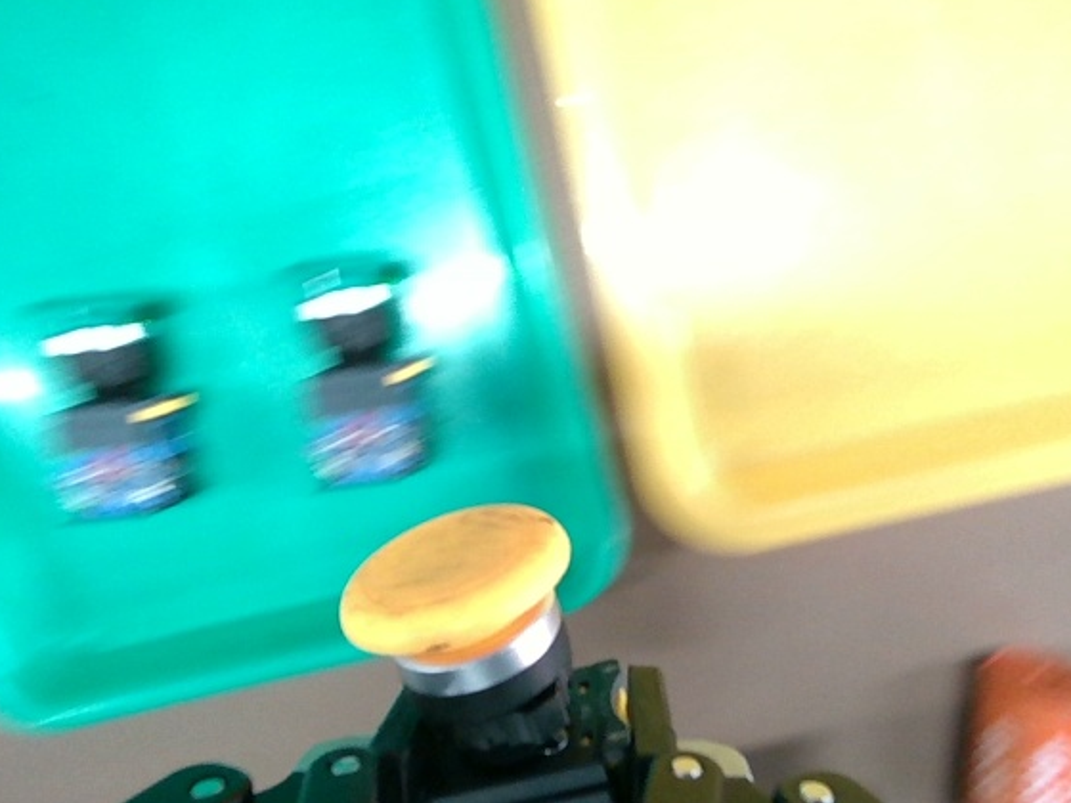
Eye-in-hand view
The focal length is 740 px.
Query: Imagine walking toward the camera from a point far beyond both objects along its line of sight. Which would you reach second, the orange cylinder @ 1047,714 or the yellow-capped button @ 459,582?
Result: The yellow-capped button.
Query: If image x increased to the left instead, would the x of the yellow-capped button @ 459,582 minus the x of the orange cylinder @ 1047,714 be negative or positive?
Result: Positive.
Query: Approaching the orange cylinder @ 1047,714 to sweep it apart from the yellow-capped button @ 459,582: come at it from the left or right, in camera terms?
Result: Left.
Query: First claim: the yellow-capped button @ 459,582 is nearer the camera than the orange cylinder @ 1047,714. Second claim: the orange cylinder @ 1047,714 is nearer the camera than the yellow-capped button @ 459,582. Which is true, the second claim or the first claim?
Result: The first claim.
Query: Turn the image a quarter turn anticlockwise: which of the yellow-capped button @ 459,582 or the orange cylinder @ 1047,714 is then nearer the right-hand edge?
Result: The orange cylinder.
